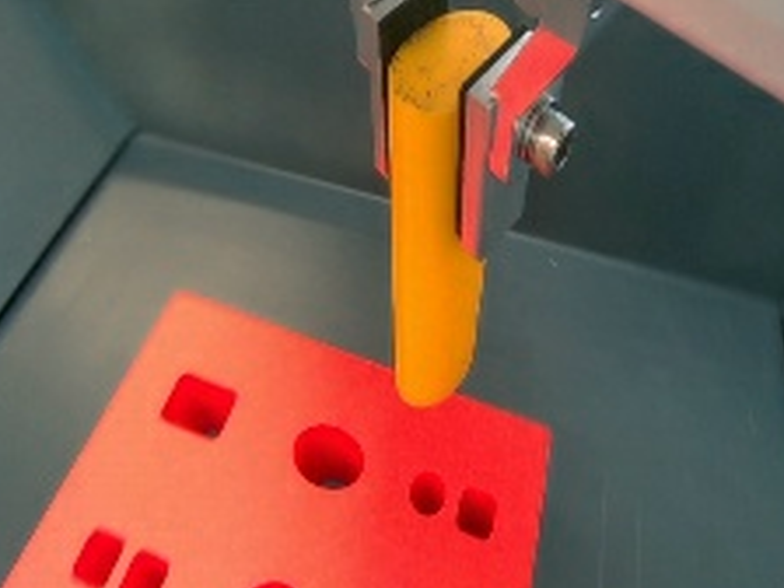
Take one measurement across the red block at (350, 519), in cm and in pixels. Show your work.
True size ~ 23.9 cm
Edges: (43, 519), (537, 519)
Apparent size = 537 - 43 = 494 px
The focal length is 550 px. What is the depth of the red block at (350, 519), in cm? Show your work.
Distance = focal length * true size / apparent size = 550 * 23.9 / 494 = 26.6 cm
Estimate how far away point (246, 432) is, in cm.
28.7
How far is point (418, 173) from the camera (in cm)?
13.3
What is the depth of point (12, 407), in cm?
34.5
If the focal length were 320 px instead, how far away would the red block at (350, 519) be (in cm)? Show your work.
Distance = focal length * true size / apparent size = 320 * 23.9 / 494 = 15.5 cm
